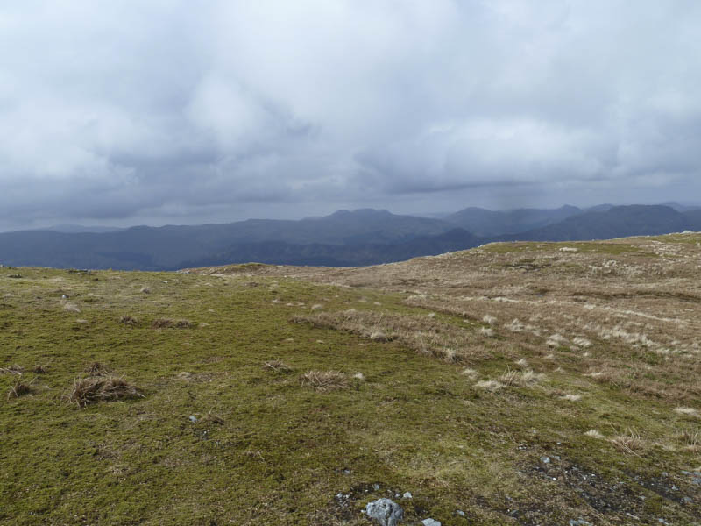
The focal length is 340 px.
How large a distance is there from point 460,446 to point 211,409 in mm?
6584

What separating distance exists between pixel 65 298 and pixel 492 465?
74.7 feet

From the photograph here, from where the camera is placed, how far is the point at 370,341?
1758 cm

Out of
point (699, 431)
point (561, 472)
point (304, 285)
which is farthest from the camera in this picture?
point (304, 285)

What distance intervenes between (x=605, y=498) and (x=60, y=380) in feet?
46.0

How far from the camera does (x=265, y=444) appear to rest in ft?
25.7

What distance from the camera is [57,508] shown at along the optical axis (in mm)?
5582

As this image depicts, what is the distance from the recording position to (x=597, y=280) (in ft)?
194

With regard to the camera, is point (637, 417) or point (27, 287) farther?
point (27, 287)

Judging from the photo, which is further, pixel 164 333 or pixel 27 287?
pixel 27 287

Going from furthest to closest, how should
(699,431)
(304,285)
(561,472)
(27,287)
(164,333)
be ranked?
(304,285)
(27,287)
(164,333)
(699,431)
(561,472)

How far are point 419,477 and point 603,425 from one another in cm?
742

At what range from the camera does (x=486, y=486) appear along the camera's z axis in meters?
7.02

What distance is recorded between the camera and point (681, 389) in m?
15.3

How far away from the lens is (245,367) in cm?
1220

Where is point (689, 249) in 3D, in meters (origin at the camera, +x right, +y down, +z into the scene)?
(78.87, -3.16, 78.56)

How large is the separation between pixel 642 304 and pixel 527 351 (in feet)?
108

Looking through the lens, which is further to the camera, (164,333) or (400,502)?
(164,333)

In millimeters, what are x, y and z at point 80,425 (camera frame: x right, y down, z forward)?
(-6339, 3811, 7910)

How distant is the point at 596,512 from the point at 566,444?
2882 millimetres

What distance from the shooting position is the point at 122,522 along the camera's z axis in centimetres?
545

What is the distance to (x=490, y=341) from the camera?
65.8ft

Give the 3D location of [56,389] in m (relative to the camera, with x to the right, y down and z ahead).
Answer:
(-8.08, 3.48, 9.27)
